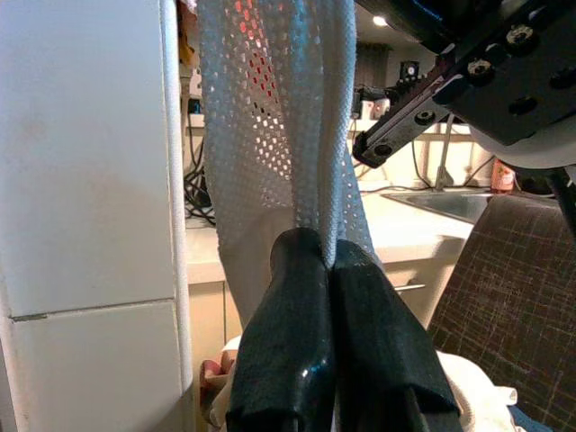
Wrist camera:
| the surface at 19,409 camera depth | 11.9 inches |
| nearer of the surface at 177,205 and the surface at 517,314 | the surface at 177,205 |
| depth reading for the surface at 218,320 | 23.9 inches |
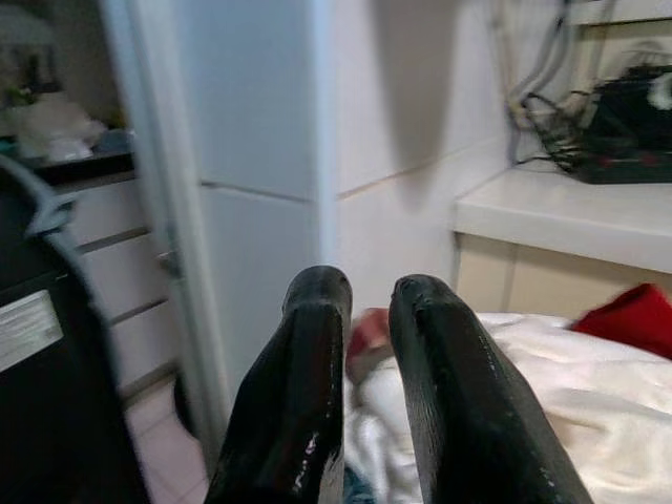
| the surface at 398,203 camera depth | 14.2 inches |
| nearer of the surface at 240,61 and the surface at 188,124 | the surface at 240,61 |
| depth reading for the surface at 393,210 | 13.9 inches |
